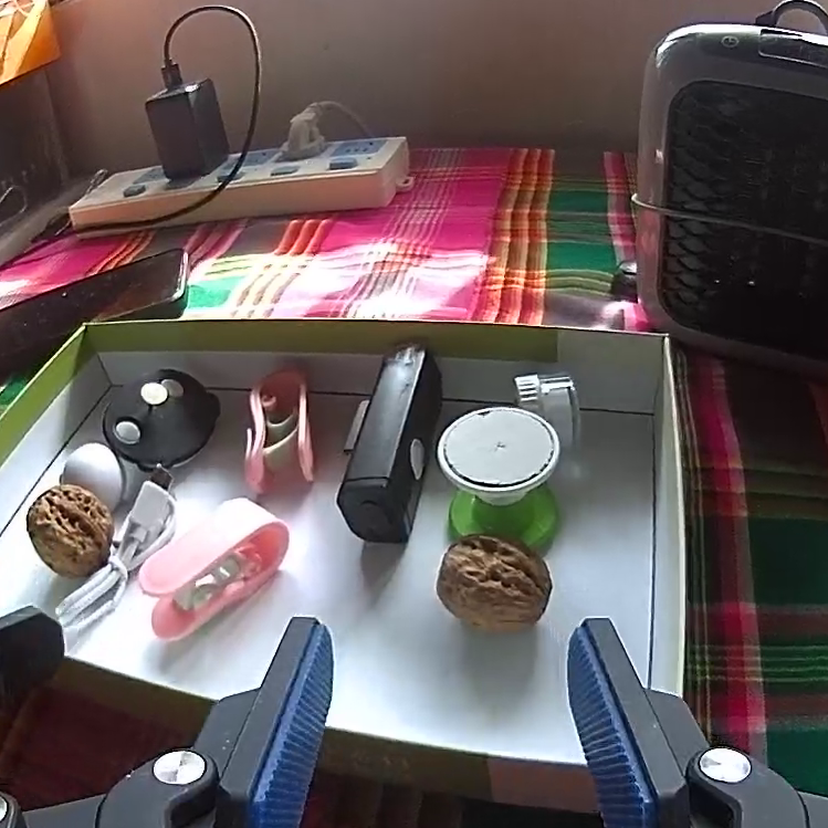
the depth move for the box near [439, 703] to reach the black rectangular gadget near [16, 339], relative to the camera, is farther
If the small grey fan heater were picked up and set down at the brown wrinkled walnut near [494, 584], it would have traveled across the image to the left.
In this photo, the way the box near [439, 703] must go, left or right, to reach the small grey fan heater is right.
